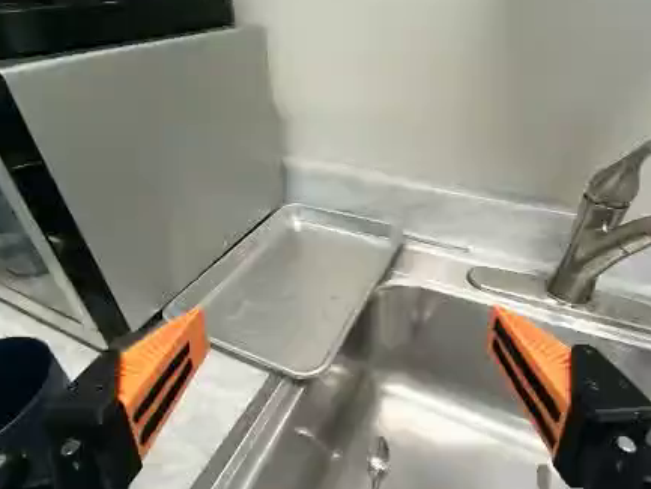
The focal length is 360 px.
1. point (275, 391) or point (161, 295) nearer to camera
point (275, 391)
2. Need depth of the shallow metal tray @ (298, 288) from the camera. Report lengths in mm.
532 mm
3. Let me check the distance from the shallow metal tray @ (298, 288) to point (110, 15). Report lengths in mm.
380 mm
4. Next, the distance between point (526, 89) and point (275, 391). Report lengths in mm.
503 mm
